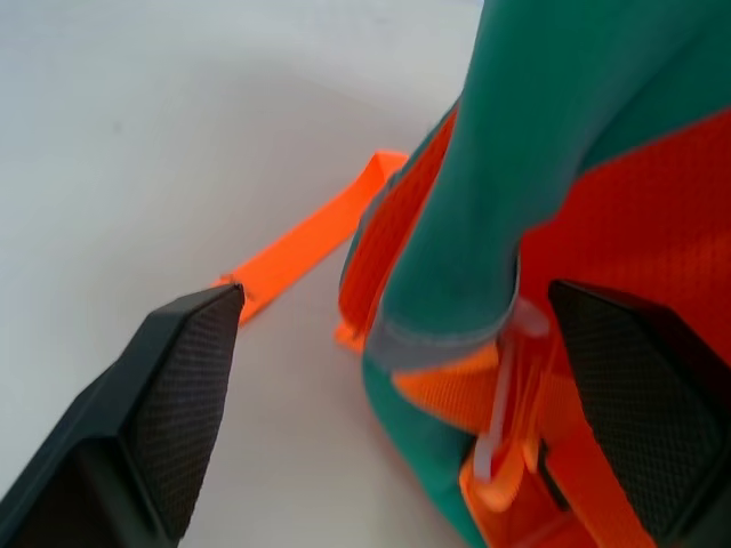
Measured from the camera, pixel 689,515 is 0.06m away.
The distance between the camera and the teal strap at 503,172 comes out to 0.07m.
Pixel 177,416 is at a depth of 0.07m.
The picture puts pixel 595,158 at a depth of 0.09m.
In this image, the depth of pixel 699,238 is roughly 0.09m.
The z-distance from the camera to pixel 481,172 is 0.07m.
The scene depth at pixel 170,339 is 0.07m.
